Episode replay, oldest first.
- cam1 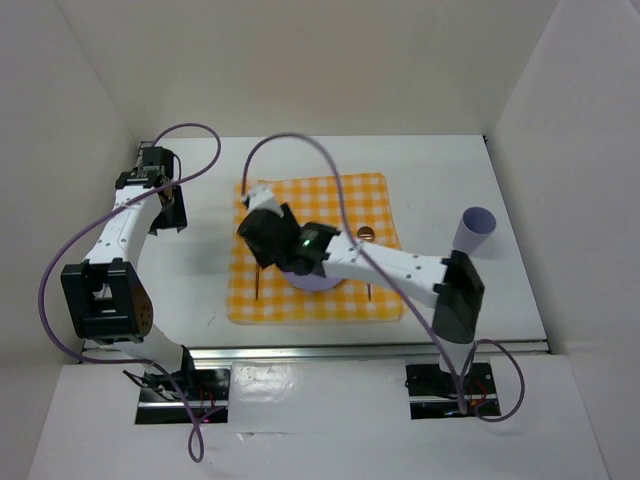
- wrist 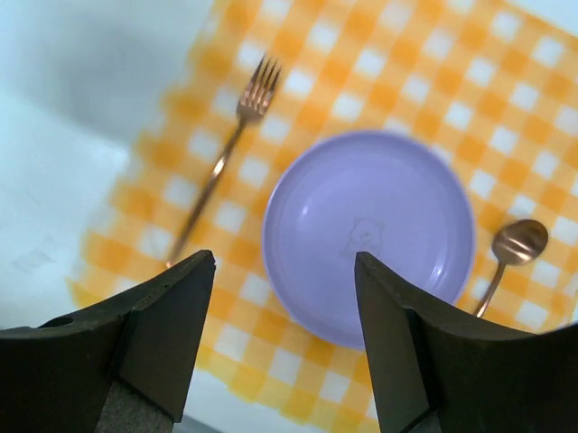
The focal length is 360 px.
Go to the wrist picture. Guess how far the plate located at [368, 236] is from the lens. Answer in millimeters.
330

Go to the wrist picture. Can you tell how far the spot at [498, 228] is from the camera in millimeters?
354

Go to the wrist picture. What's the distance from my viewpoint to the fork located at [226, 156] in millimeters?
319

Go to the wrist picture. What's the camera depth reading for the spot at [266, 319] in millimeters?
322

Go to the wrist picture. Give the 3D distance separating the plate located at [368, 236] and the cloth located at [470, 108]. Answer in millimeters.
165

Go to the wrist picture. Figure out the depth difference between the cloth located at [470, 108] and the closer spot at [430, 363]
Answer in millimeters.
284

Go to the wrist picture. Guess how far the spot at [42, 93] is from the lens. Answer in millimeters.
302

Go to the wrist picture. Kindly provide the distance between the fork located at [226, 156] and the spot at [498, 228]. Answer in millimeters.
277

